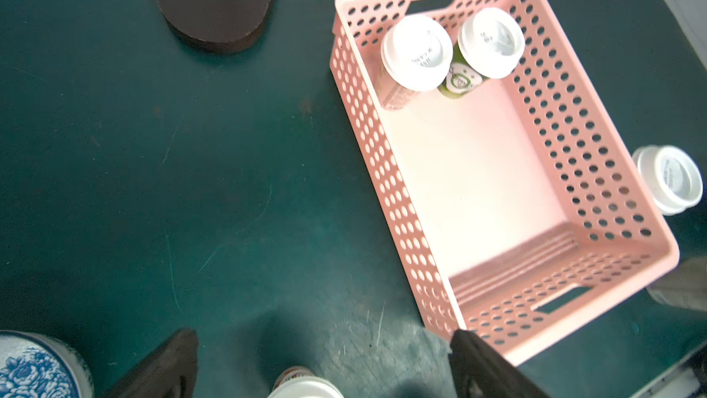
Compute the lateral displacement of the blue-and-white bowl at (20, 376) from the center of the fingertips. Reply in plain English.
I'd say 23.6 centimetres left.
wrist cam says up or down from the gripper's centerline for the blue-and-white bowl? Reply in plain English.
Down, in its own frame.
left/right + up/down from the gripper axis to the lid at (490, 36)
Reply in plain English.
The offset is 17.7 centimetres right and 10.2 centimetres up.
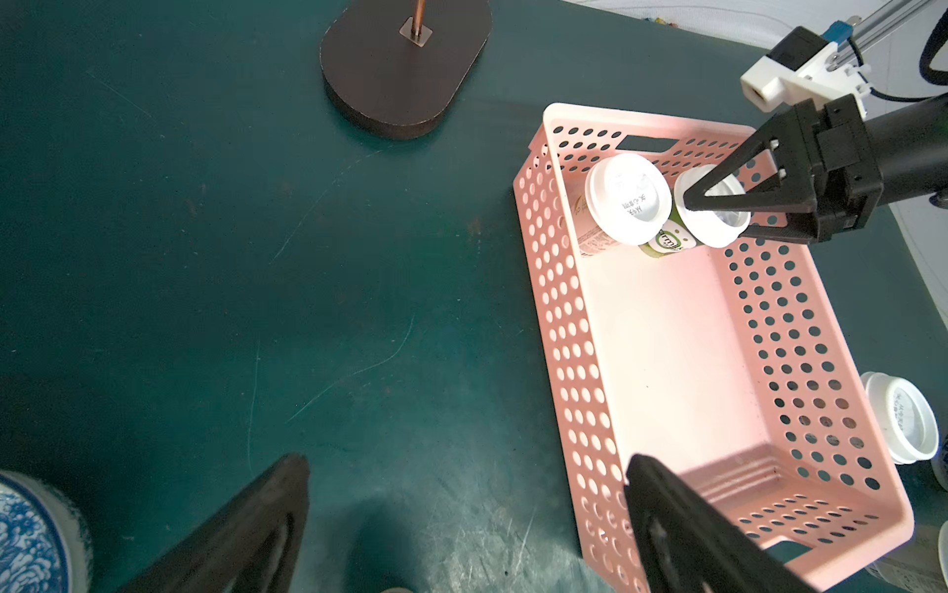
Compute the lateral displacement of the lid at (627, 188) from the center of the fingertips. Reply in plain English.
I'd say 12.8 centimetres right.
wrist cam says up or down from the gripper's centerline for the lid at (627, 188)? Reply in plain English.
Up, in its own frame.
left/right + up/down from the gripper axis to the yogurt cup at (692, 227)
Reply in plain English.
The offset is 19.2 centimetres right and 0.2 centimetres up.
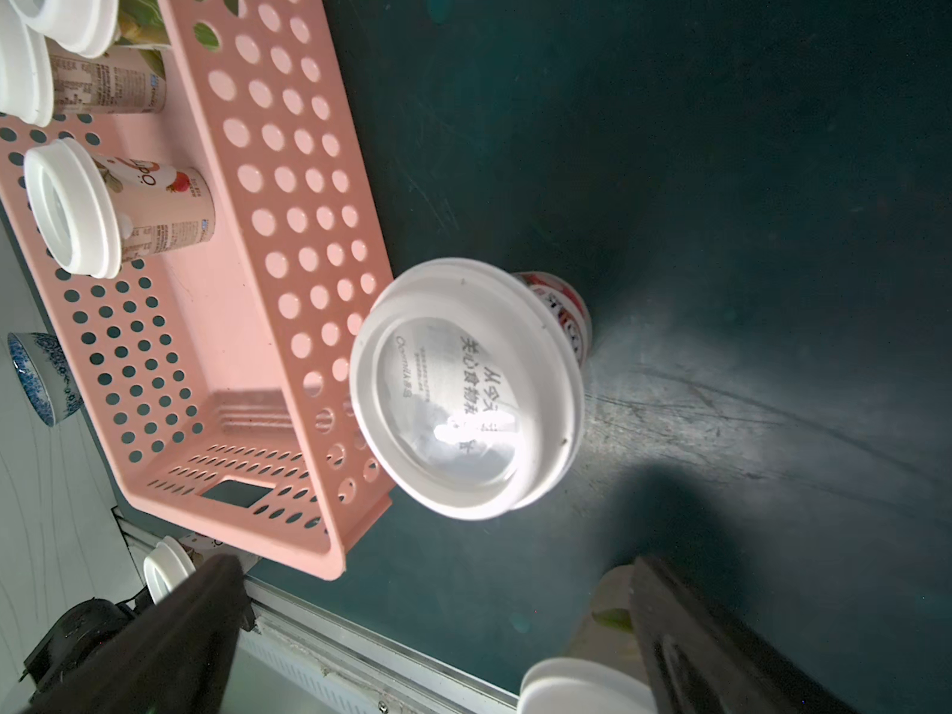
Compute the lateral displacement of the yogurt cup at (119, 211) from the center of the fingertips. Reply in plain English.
I'd say 17.9 centimetres left.
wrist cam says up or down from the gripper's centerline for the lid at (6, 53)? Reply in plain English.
Up, in its own frame.
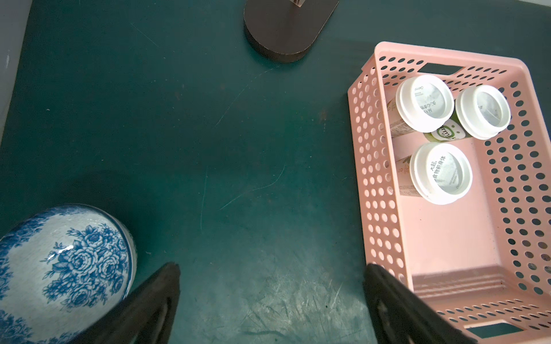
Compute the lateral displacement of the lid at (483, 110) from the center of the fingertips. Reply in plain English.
I'd say 28.6 centimetres right.
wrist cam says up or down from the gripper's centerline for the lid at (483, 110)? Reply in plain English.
Up, in its own frame.
